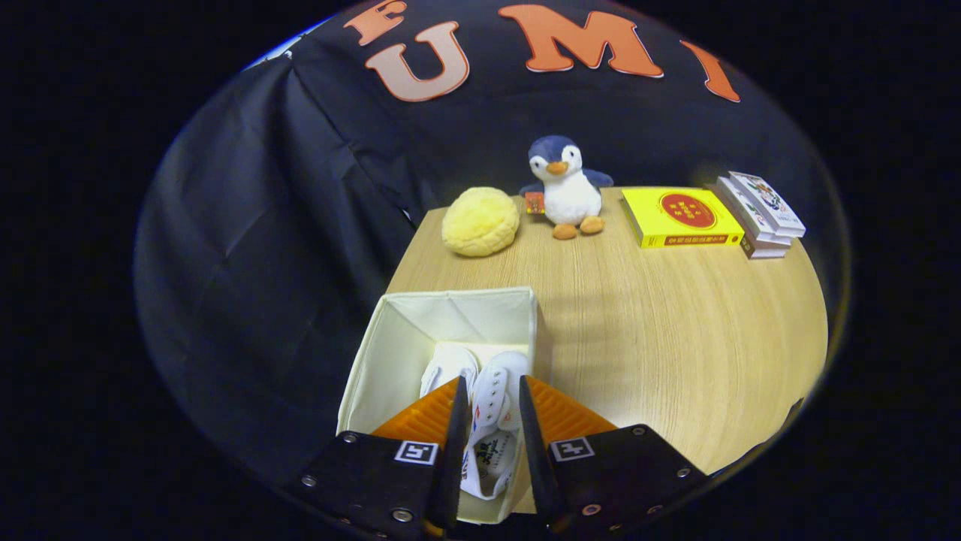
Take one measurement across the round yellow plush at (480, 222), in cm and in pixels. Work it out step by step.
True size ≈ 15.2 cm
Edge pixels: (442, 222), (519, 222)
Size in the image = 519 - 442 = 77 px
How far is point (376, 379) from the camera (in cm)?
25.7
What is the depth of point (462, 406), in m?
0.109
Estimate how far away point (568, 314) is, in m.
0.383
